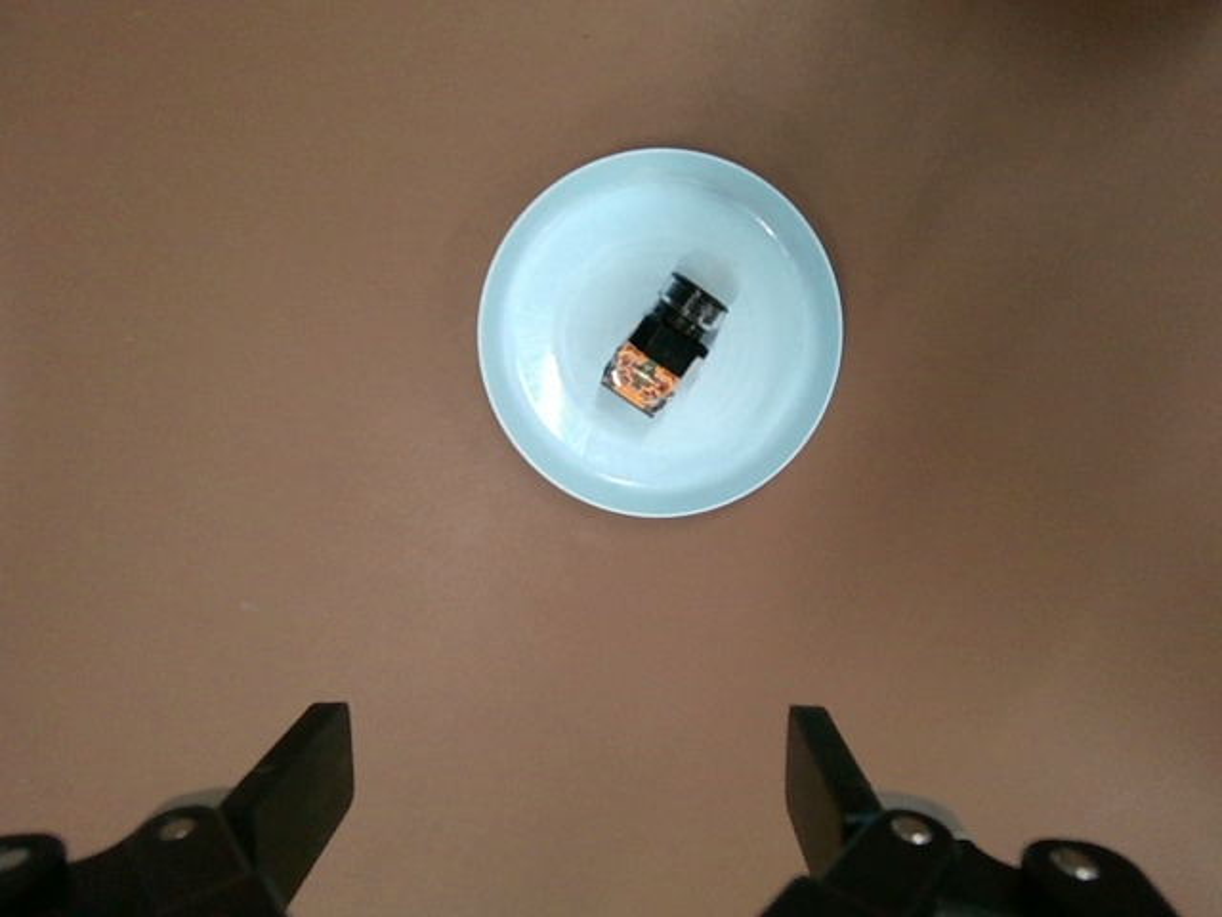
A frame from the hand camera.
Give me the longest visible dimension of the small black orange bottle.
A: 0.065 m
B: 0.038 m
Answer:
A
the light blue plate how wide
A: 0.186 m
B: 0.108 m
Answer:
A
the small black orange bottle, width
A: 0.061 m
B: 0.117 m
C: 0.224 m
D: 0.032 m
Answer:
D
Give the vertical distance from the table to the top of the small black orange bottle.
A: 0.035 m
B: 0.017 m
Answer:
A
